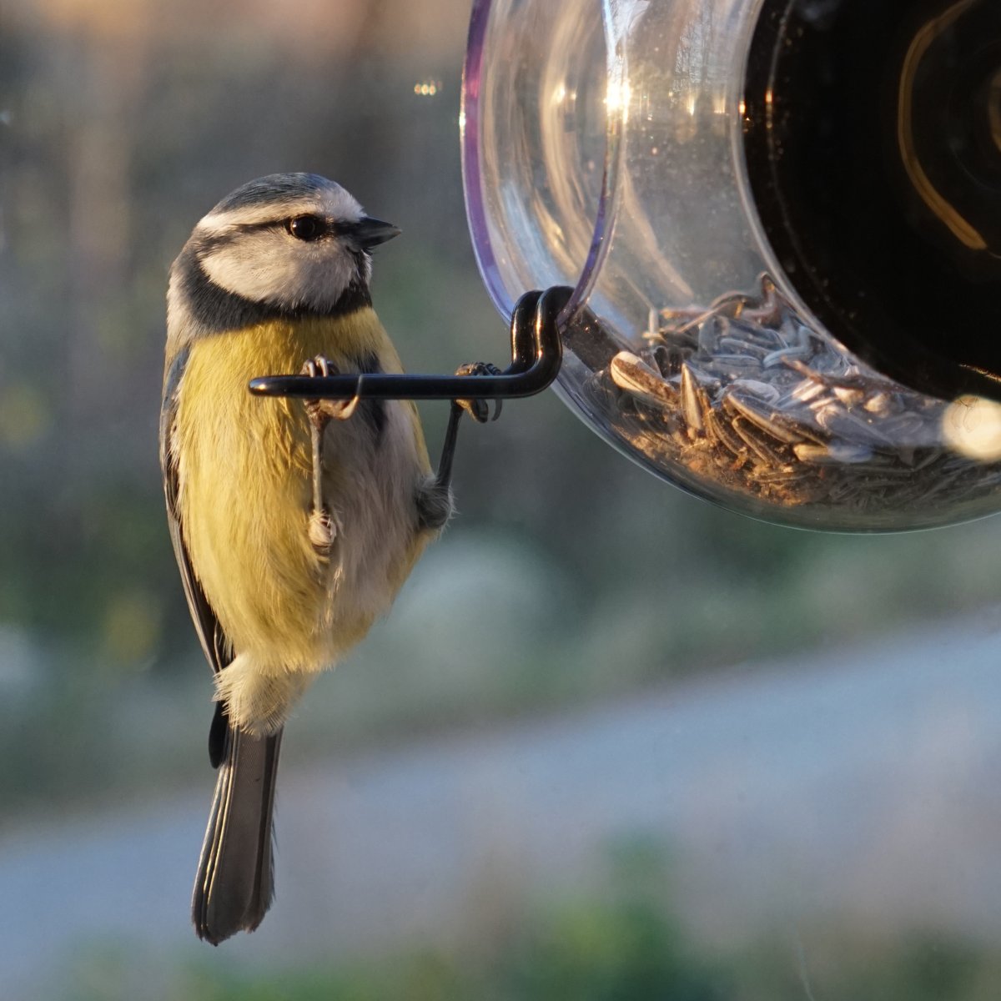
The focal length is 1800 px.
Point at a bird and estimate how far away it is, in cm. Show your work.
Pixel: (285, 485)
Edges: (249, 930), (304, 173)
Span in pixels = √((304 - 249)² + (930 - 173)²) = 759 px
Real span ≈ 12.0 cm
Depth = focal length · real span / span in pixels = 1800 · 12.0 / 759 = 28.5 cm
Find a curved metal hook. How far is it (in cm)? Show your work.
Pixel: (505, 384)
Edges: (255, 394), (561, 342)
Span in pixels = √((561 - 255)² + (394 - 342)²) = 310 px
Real span ≈ 4.0 cm
Depth = focal length · real span / span in pixels = 1800 · 4.0 / 310 = 23.2 cm
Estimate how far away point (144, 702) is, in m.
0.40
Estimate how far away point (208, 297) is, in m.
0.29
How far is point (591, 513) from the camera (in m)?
0.40
